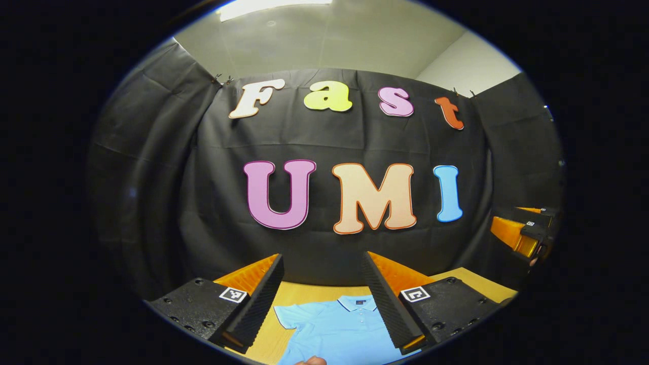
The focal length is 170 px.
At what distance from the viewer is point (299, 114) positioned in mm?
666

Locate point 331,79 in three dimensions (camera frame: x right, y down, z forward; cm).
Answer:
(4.0, -66.3, 71.8)

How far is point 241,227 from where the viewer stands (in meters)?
0.601

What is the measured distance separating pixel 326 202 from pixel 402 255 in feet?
1.334

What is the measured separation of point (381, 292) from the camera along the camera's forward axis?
8.3 centimetres

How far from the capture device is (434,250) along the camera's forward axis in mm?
536

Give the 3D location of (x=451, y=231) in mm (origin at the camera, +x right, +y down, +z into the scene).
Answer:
(571, 237, 535)

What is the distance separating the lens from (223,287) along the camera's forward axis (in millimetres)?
66

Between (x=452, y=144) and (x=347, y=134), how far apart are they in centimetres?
52.8

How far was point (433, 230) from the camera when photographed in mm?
542

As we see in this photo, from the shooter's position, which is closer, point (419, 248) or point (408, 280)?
point (408, 280)

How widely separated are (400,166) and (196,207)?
37.27 inches

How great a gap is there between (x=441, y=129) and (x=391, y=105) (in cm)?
28.7

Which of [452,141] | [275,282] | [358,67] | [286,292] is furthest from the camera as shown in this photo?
[358,67]

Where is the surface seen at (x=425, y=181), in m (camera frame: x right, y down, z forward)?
(0.413, -0.015, 0.571)

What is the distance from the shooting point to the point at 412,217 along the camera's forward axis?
0.554m

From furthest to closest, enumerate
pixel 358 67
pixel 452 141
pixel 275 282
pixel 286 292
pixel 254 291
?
1. pixel 358 67
2. pixel 452 141
3. pixel 286 292
4. pixel 275 282
5. pixel 254 291

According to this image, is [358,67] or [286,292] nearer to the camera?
[286,292]

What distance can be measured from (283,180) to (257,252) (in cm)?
36.9

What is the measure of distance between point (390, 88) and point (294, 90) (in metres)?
0.515

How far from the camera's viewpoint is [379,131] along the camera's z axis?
638mm

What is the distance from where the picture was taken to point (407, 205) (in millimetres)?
562

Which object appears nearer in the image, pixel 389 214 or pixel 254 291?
pixel 254 291
